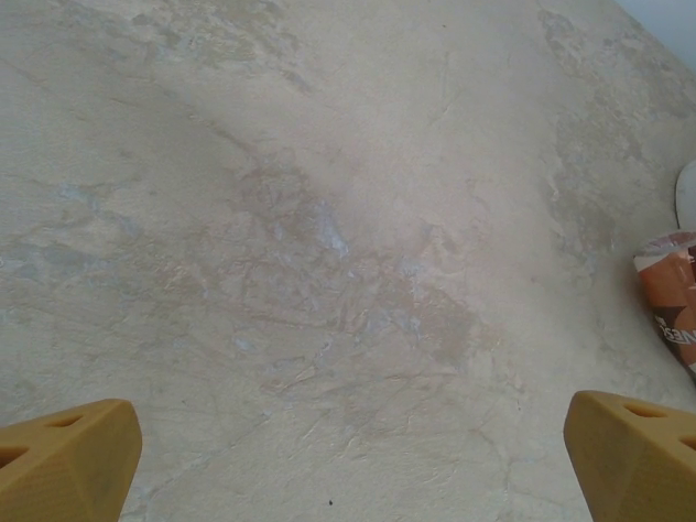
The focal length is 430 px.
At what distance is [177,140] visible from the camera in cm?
21.7

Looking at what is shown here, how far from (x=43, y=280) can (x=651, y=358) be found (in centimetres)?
40.6

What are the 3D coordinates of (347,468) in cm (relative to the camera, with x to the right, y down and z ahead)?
(0.0, 10.0, 20.6)

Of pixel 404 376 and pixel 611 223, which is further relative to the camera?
pixel 611 223

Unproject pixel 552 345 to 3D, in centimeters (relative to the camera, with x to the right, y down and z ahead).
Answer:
(14.0, 5.8, 29.3)

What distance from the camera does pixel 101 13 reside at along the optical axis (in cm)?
21.9

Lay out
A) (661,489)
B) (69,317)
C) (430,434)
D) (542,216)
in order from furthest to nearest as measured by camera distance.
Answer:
(542,216) > (430,434) > (69,317) > (661,489)

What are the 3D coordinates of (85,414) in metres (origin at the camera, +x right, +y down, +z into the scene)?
(-0.052, 0.030, 0.084)

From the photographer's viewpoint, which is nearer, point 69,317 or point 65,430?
point 65,430

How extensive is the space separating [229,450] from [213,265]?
8.4 centimetres

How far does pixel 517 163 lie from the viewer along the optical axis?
336 mm

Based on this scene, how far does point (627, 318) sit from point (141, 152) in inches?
14.27

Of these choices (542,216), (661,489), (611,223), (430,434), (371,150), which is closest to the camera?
(661,489)

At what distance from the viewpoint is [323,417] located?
0.208m

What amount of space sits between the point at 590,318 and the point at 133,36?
1.147 feet

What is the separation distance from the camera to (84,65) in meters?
0.207

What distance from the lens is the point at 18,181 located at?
180mm

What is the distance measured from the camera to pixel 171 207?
20.5cm

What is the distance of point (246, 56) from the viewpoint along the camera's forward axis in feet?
0.825

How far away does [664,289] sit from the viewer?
32.6 centimetres

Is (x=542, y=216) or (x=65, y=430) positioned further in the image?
(x=542, y=216)

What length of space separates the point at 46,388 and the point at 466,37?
37.5cm

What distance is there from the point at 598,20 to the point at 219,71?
0.467 meters
